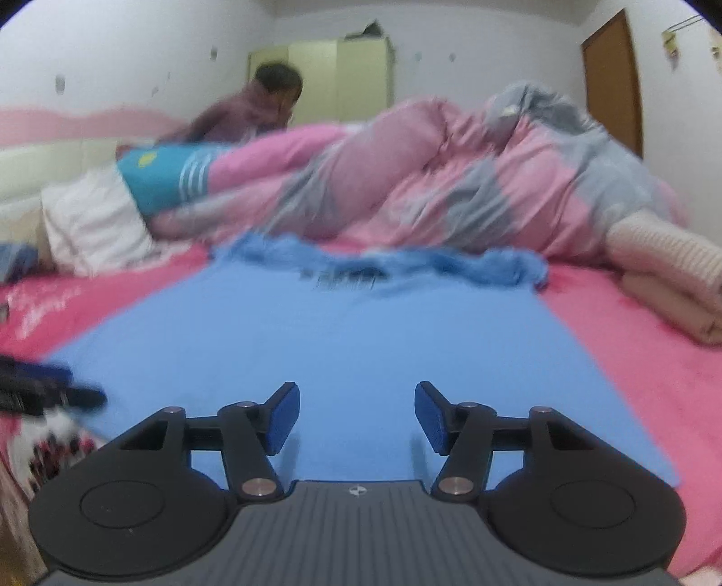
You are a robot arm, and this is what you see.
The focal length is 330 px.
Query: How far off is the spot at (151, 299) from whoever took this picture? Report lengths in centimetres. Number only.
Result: 32.2
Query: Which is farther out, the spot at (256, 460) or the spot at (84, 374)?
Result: spot at (84, 374)
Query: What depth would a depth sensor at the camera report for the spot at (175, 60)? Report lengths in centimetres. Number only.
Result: 138.3
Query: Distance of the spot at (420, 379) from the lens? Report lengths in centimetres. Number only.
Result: 20.1
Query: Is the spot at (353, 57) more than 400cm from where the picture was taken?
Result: No
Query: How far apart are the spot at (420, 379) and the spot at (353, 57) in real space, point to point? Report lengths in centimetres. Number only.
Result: 235.1
